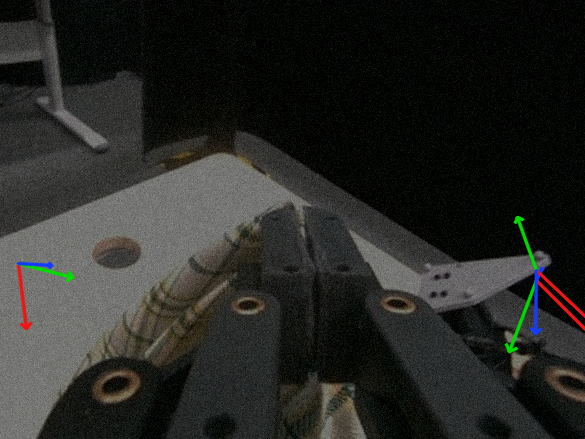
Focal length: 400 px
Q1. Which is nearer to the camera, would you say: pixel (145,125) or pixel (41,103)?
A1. Pixel (145,125)

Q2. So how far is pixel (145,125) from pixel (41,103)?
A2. ~0.72 m

